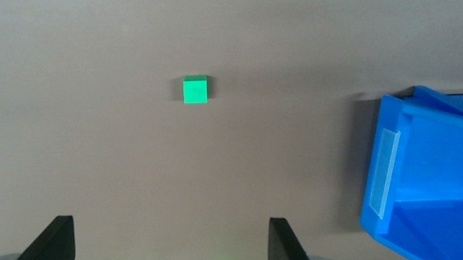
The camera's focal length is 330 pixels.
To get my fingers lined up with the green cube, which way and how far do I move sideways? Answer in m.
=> From here, 0.013m to the right.
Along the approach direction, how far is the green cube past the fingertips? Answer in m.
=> About 0.340m, forward only.
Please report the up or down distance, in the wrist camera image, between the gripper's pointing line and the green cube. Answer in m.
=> That's 0.076m up, gripper frame.
